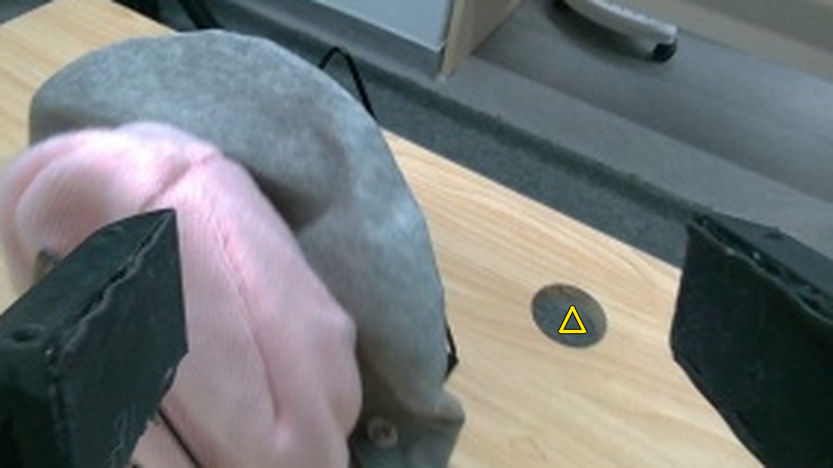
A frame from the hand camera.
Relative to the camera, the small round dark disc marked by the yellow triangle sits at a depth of 417 millimetres.
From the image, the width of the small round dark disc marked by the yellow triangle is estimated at 49 millimetres.
